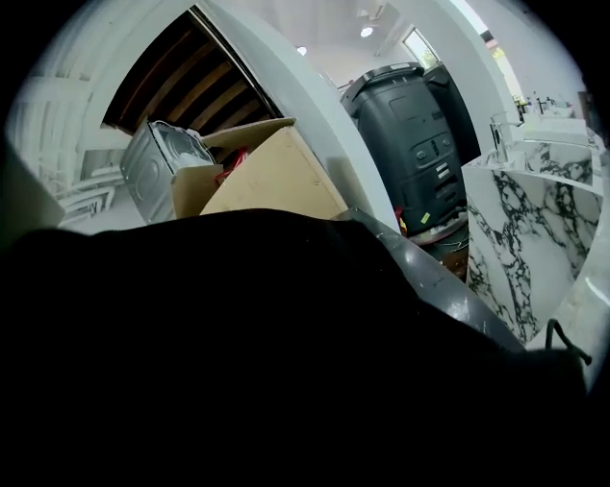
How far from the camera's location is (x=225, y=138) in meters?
0.320

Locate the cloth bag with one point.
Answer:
(285,353)

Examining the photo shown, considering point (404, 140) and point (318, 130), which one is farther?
point (318, 130)

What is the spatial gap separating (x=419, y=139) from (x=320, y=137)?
0.546m

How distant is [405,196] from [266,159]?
74.5cm

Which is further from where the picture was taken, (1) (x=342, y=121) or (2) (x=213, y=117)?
(2) (x=213, y=117)

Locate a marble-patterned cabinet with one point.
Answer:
[521,220]

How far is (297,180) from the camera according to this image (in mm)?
376

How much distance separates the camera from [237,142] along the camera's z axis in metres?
0.395

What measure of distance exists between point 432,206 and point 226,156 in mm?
2366

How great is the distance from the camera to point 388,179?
0.707 metres

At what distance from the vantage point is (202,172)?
554 mm

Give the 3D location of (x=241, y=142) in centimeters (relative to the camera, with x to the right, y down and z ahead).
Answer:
(-21.5, -34.4, 41.3)

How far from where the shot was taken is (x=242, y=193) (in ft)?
1.262

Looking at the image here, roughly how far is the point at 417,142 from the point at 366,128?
278 millimetres

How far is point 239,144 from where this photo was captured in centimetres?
42.7

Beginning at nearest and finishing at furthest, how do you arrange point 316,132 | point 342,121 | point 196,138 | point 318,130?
point 342,121
point 318,130
point 316,132
point 196,138

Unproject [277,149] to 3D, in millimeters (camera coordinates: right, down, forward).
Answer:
(-70, -241, 329)

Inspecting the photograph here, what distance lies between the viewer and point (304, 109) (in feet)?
2.063
